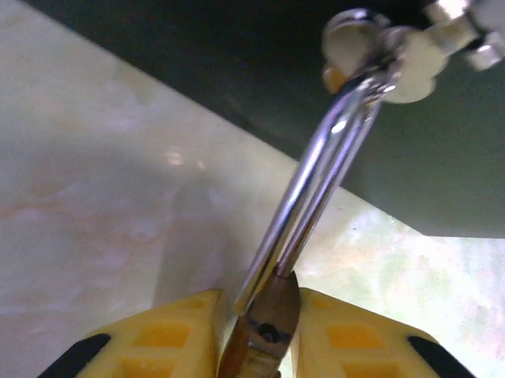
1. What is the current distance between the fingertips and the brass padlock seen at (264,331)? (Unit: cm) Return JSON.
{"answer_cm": 2.6}
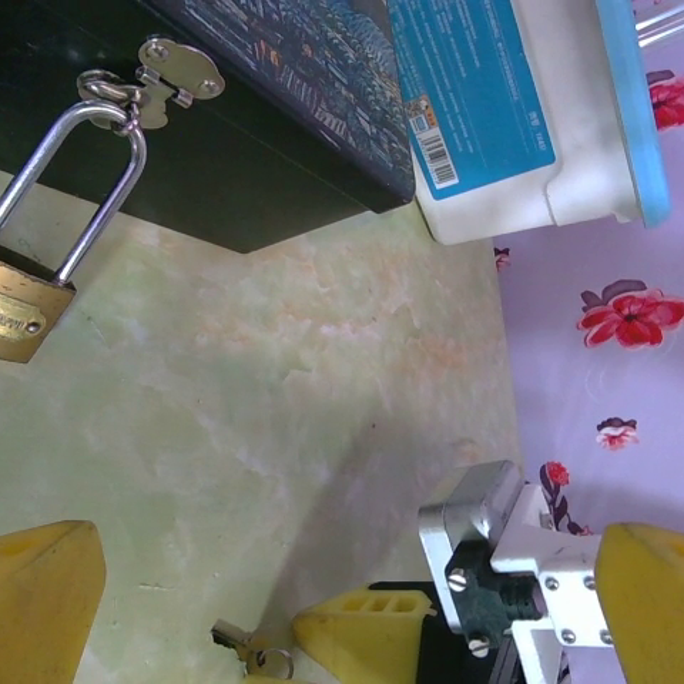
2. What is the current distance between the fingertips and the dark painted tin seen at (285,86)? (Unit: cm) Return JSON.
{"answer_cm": 11.7}
